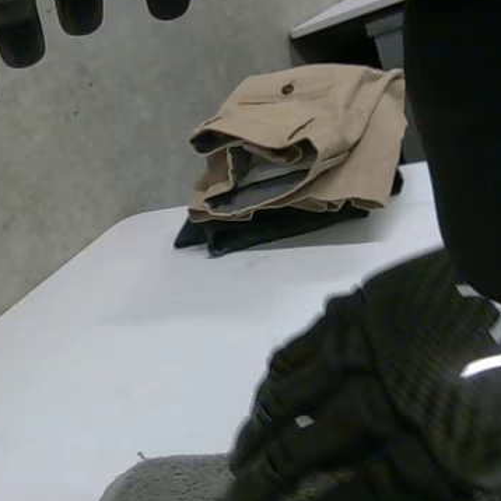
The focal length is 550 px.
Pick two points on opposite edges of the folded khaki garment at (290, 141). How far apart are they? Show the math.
Actual size ≈ 23.7 cm
Edges: (193, 149), (405, 132)
Apparent size = √((405 - 193)² + (149 - 132)²) = 213 px
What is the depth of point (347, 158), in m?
0.57
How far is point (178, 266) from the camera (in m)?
0.70
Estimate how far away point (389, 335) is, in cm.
18.3
